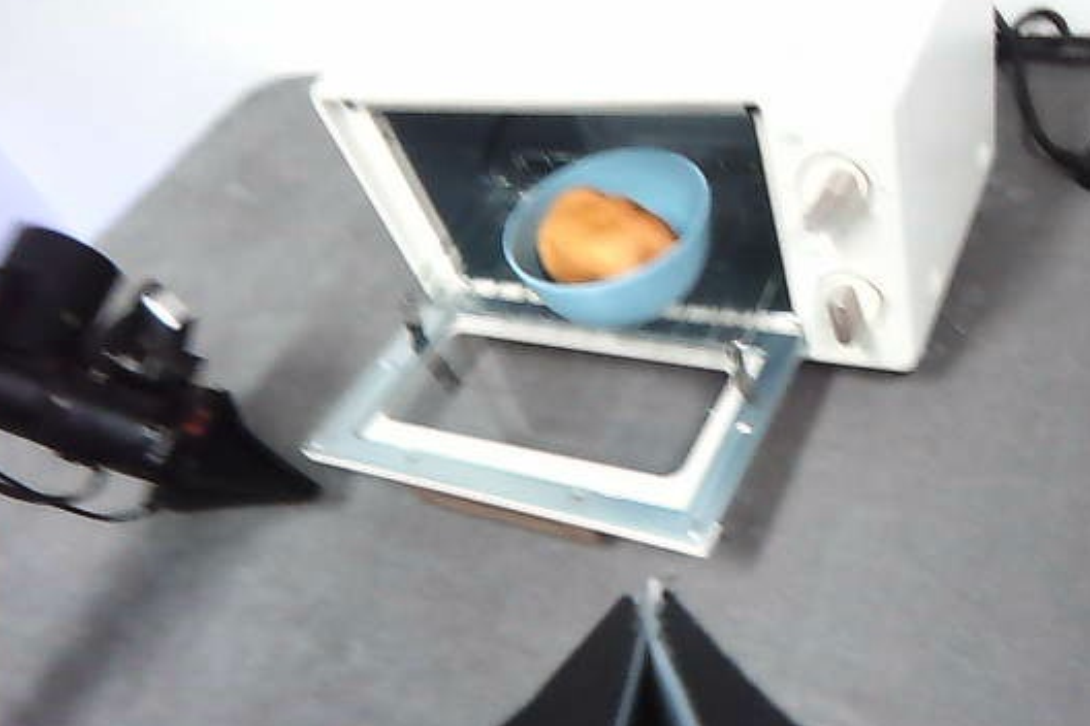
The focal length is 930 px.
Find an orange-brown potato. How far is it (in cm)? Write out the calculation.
Pixel: (593, 234)
Edges: (537, 235), (674, 235)
Size in the image = 674 − 537 = 137 px
Actual size ≈ 7.8 cm
Distance = focal length × actual size ÷ size in the image = 930 × 7.8 ÷ 137 = 52.9 cm
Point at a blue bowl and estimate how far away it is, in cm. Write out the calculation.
Pixel: (653, 176)
Edges: (535, 292), (703, 176)
Size in the image = √((703 − 535)² + (292 − 176)²) = 204 px
Actual size ≈ 11.1 cm
Distance = focal length × actual size ÷ size in the image = 930 × 11.1 ÷ 204 = 50.6 cm
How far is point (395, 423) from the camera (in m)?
0.604
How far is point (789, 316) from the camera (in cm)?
55.4
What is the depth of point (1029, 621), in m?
0.455
